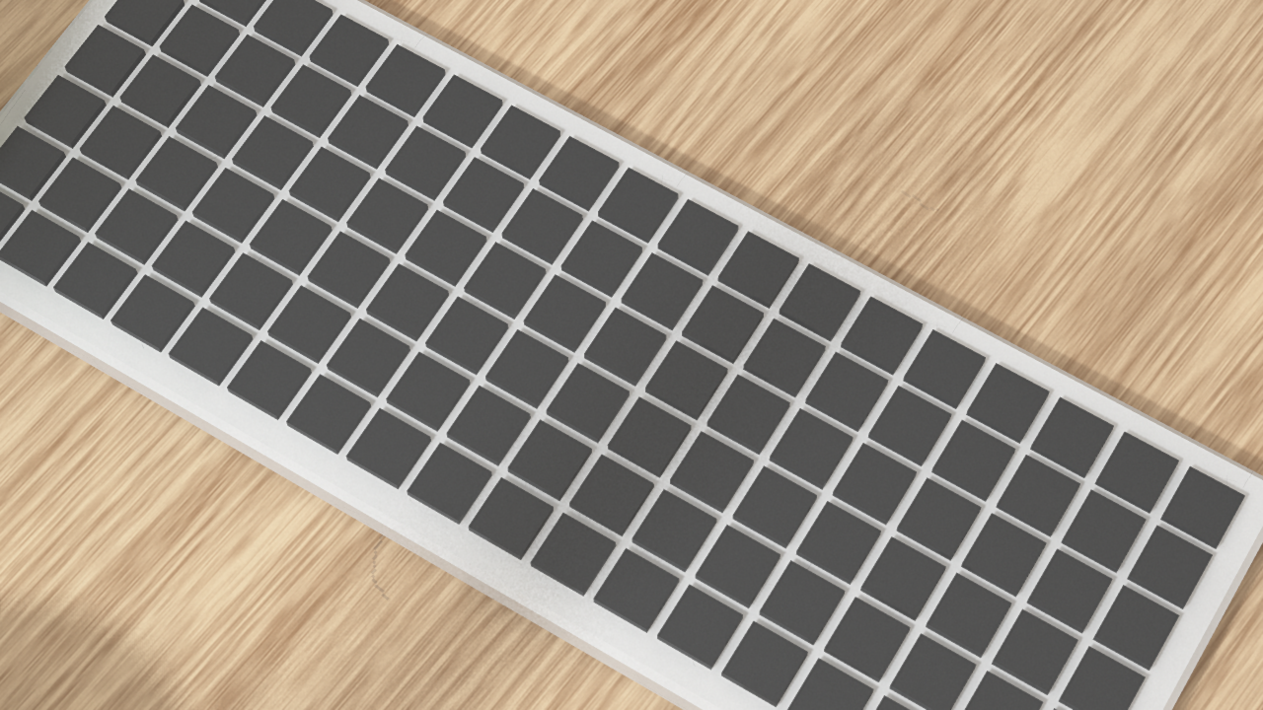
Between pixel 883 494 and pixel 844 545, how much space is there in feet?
0.058

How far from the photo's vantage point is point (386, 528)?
69.2 cm

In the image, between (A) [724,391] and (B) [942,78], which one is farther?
(B) [942,78]

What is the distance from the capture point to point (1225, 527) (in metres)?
0.682

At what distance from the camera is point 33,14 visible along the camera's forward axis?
0.768 metres

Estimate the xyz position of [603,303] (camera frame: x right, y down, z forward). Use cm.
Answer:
(-0.8, -1.4, 71.0)

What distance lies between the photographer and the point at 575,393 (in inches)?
27.52

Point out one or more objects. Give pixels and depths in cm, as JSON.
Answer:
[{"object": "keyboard", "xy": [598, 375], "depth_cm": 70.1}]

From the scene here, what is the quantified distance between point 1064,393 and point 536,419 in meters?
0.140

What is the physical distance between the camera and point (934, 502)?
685mm

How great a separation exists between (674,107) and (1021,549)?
16.6 cm

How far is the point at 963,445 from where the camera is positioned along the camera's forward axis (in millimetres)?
692

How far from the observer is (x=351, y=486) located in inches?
27.25

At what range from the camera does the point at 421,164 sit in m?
0.727

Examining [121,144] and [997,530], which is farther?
[121,144]

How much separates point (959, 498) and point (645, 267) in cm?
10.5

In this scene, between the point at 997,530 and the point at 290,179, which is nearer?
the point at 997,530

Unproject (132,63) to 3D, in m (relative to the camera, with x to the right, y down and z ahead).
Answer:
(-0.140, -0.082, 0.741)
